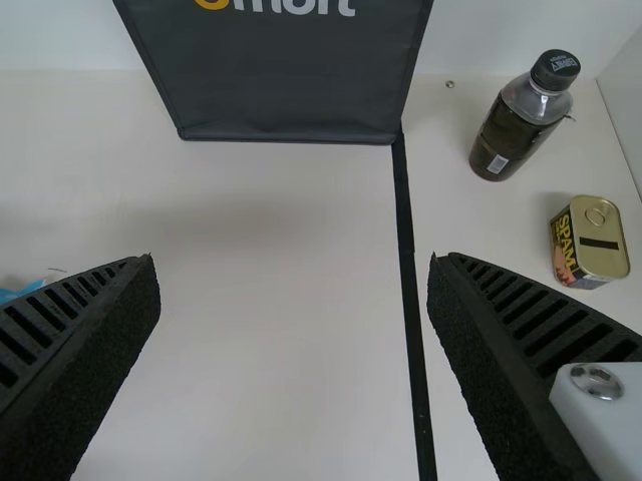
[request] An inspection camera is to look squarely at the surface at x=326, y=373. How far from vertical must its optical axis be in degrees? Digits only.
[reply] 0
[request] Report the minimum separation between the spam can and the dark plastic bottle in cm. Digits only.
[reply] 7
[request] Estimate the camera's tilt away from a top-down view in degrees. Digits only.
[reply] 25
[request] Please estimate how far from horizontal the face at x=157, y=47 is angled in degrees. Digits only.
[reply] 89
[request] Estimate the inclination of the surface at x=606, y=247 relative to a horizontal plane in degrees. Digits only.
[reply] 0
